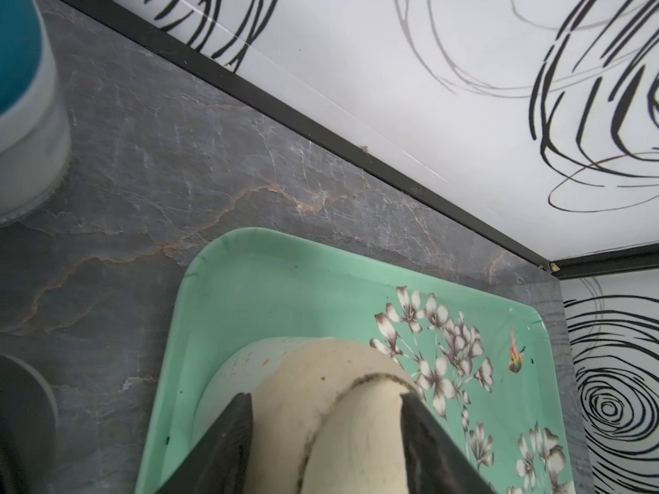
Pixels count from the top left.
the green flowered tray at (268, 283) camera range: 19 cm.
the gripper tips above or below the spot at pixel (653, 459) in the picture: Above.
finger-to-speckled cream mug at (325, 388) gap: 1 cm.
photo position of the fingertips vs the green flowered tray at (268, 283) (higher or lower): Lower.
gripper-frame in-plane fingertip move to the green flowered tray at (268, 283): Left by 4 cm and down by 2 cm.
